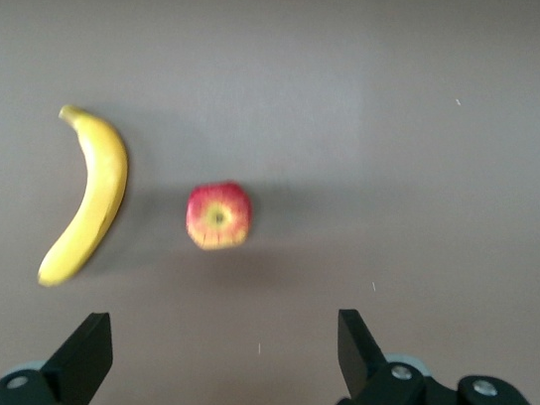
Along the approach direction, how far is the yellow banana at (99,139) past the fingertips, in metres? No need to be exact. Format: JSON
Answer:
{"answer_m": 0.25}
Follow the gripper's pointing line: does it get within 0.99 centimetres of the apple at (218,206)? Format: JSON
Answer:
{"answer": false}
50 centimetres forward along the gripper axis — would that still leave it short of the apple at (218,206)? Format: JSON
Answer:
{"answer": false}
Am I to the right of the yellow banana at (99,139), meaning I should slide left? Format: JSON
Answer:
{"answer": true}
